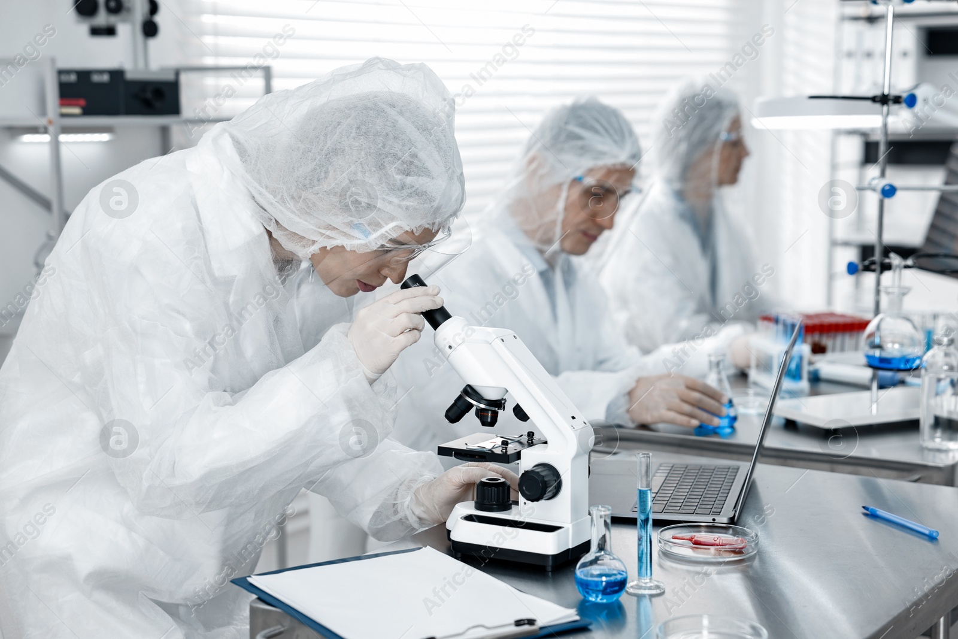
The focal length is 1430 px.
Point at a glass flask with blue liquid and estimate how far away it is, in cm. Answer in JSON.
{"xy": [894, 330], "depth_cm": 213.1}
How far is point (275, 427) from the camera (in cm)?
148.1
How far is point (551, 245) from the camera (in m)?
2.302
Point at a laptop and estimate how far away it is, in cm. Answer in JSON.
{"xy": [687, 480], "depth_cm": 173.1}
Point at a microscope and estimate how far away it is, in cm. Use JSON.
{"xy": [539, 459], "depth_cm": 149.2}
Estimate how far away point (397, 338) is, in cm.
150.8
